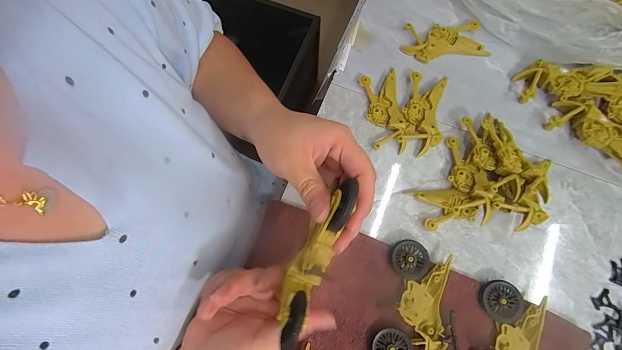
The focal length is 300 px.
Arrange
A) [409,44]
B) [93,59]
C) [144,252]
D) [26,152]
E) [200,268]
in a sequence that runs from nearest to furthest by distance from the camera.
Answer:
[26,152]
[93,59]
[144,252]
[200,268]
[409,44]

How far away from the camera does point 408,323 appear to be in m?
0.288

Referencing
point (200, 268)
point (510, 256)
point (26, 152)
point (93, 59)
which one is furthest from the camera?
point (510, 256)

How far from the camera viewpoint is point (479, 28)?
38.2 cm

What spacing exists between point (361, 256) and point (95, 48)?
27.6cm

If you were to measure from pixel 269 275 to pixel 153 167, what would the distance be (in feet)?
0.387

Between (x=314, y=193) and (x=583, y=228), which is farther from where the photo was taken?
(x=583, y=228)

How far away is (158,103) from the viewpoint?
0.730ft

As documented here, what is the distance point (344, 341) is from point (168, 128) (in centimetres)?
24.9

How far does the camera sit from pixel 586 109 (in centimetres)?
33.5

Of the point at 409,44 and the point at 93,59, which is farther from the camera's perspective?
the point at 409,44

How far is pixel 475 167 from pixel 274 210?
223 millimetres

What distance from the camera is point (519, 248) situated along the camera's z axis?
1.053ft

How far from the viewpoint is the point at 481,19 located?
0.377m

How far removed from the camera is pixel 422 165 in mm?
342

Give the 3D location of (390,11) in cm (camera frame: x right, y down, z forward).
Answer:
(10.5, -21.4, 39.5)

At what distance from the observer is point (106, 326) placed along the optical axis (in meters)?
0.201

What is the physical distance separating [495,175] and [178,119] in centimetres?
31.6

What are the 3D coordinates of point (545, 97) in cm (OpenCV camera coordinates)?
(28.6, -9.5, 36.8)

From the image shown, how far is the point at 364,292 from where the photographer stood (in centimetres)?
30.3

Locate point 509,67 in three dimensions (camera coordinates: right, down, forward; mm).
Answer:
(247, -134, 376)

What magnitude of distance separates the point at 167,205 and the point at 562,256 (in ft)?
1.281

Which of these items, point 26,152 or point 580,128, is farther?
point 580,128
